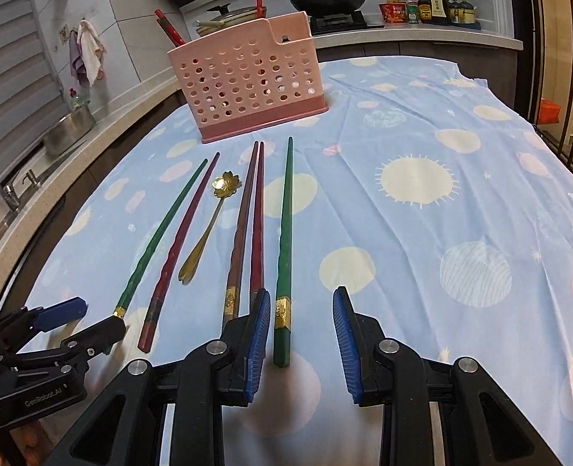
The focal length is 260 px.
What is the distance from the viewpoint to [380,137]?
0.807 ft

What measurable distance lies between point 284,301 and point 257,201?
97 mm

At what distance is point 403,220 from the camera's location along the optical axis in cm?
16.7

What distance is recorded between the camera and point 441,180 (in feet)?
0.600

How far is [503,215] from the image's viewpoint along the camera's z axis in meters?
0.143

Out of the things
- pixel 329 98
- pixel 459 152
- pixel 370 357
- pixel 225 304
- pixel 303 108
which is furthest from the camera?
pixel 329 98

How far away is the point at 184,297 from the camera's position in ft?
0.556

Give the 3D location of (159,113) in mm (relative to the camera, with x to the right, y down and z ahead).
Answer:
(-424, -390, 746)

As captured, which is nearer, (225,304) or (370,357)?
(370,357)

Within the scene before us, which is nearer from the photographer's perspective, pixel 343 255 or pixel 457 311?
pixel 457 311

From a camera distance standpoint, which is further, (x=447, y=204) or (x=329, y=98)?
(x=329, y=98)

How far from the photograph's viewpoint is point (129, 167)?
1.285 ft

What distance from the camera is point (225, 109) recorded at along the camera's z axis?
1.046 ft

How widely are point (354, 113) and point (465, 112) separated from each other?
0.483ft

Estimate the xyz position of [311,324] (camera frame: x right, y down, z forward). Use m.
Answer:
(0.013, 0.048, 0.135)

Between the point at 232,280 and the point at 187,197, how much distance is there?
0.133 m

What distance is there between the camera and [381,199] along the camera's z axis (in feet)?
0.610

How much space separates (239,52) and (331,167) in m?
0.191

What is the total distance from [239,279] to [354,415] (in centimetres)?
10.6

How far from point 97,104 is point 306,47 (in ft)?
3.572

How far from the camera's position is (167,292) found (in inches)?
6.94

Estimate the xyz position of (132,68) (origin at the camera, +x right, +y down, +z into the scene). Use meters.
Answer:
(-0.603, -0.625, 0.749)

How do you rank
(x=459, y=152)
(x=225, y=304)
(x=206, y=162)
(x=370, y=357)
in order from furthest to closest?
(x=206, y=162) > (x=459, y=152) > (x=225, y=304) > (x=370, y=357)
